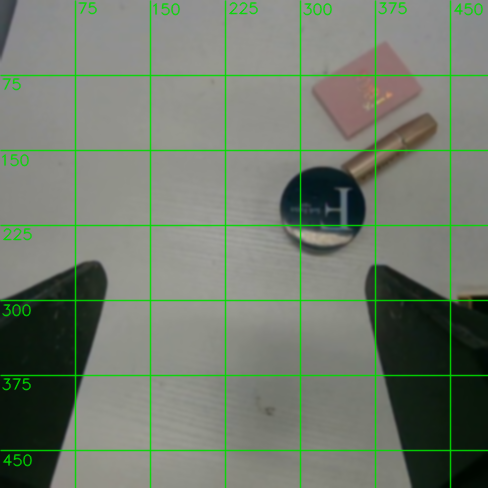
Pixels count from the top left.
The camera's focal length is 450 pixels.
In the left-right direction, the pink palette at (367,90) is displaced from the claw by 9.9cm right.
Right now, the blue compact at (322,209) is 19.0cm from the gripper tips.
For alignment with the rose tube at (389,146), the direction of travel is right.
